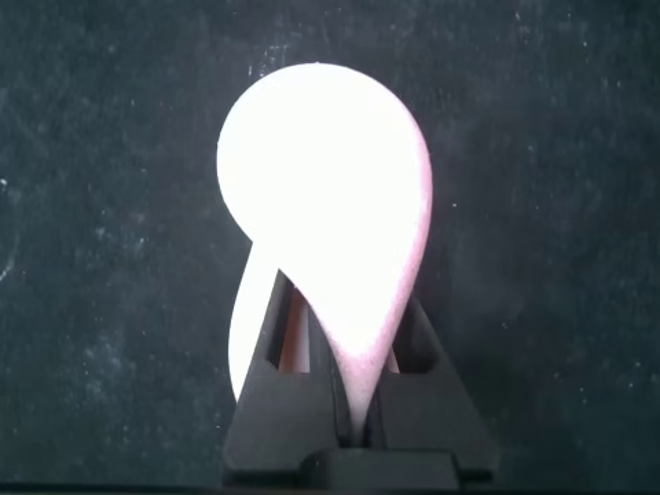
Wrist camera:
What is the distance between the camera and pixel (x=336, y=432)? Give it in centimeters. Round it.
roughly 8 cm
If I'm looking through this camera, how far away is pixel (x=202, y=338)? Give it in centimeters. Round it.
roughly 14 cm
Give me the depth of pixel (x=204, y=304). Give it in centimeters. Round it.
roughly 14 cm
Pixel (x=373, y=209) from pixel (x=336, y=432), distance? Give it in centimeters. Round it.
roughly 5 cm
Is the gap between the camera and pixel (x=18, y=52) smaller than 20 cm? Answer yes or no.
yes
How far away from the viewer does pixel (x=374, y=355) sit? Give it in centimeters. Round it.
roughly 9 cm
